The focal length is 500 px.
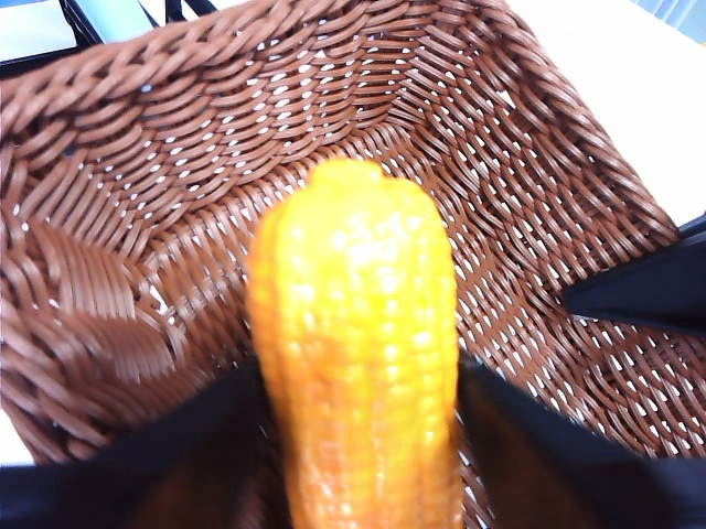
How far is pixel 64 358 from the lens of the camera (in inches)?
5.95

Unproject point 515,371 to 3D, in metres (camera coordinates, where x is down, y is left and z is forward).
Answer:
(0.052, -0.074, 0.242)

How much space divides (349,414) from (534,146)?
17.0 centimetres

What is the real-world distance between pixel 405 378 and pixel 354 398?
0.038ft

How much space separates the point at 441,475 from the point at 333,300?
51 mm

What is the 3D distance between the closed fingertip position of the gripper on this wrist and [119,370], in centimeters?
9.2

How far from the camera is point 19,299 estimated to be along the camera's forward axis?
0.524 feet

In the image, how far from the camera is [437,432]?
0.114 metres

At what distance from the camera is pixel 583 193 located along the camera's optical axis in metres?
0.223

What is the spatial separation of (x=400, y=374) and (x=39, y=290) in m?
0.133

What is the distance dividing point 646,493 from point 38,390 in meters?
0.148

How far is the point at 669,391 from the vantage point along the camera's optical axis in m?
0.222

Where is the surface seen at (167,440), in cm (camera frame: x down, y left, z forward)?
(3.0, 3.3, 8.6)

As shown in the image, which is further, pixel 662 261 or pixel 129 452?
pixel 662 261

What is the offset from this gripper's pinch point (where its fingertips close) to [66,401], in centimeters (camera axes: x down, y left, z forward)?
(1.1, 8.2, 0.8)

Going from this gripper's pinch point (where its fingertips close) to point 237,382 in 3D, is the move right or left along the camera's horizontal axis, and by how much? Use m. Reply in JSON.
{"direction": "left", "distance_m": 0.027}

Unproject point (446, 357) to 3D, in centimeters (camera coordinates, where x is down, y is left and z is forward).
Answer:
(2.1, -1.9, 11.4)

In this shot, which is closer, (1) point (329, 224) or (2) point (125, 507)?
(2) point (125, 507)

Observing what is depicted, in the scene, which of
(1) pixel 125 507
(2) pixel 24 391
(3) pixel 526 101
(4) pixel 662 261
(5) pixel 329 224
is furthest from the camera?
(3) pixel 526 101

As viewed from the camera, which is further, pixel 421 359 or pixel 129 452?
pixel 421 359

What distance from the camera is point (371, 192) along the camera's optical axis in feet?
0.345

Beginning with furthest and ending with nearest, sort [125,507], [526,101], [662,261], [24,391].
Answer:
1. [526,101]
2. [662,261]
3. [24,391]
4. [125,507]

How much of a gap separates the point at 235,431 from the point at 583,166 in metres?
0.184

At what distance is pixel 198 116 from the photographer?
0.203 m

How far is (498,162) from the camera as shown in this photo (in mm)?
241

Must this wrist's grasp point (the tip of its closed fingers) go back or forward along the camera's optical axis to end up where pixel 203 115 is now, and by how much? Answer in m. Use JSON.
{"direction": "forward", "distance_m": 0.070}

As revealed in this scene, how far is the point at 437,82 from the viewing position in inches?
9.59
